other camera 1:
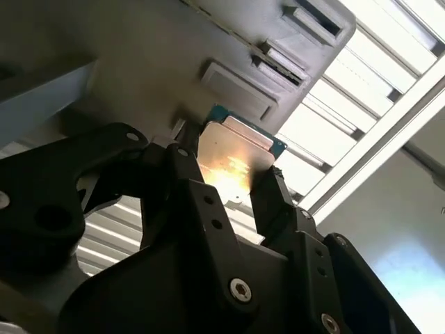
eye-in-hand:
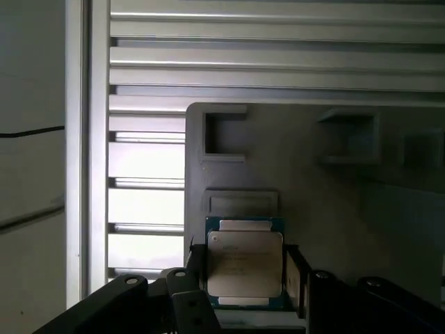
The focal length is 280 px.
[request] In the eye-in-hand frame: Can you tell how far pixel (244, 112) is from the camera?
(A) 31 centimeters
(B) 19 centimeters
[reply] B
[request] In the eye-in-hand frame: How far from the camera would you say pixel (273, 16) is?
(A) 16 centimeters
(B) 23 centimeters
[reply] B
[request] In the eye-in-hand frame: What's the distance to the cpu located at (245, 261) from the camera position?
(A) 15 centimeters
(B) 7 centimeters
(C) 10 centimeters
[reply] A
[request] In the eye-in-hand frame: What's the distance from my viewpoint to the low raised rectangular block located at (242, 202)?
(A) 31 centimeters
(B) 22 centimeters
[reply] B
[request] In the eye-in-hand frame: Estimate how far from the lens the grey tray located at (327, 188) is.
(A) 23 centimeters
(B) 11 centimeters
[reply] A
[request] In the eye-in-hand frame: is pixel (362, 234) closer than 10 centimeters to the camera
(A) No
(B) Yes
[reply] A
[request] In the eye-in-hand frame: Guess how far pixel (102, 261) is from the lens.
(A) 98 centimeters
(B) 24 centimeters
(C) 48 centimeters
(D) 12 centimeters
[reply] B
